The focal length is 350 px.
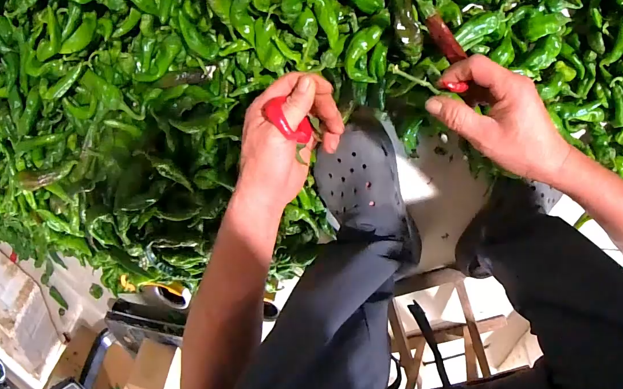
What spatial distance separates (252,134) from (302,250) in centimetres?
30.2

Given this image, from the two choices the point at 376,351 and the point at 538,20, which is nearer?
the point at 376,351

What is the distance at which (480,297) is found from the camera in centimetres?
71.1

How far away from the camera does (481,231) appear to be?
0.484 m

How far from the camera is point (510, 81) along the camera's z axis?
0.754 ft

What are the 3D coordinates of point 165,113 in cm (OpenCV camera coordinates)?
(-20.0, -10.4, 43.5)

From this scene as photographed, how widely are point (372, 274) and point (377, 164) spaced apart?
6.59 inches

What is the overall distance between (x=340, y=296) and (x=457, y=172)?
292 mm

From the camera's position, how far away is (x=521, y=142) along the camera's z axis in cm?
23.9

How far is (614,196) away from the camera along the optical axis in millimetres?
217

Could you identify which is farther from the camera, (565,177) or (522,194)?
(522,194)

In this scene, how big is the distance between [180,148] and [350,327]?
1.114 feet

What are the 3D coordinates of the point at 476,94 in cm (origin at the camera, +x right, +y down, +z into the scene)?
(15.7, -10.1, 30.6)

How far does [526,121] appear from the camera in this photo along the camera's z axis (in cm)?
23.2

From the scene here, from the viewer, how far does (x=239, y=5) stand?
0.331 meters

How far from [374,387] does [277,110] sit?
0.234 meters

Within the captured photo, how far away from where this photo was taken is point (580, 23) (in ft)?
1.036

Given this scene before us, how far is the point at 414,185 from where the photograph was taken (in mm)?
508

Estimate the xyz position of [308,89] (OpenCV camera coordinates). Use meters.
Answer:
(-0.006, -0.090, 0.299)

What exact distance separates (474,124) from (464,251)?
1.047 feet

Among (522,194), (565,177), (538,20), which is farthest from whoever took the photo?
(522,194)

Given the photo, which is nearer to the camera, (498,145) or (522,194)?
(498,145)

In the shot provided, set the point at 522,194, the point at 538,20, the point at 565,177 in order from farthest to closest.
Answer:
the point at 522,194, the point at 538,20, the point at 565,177
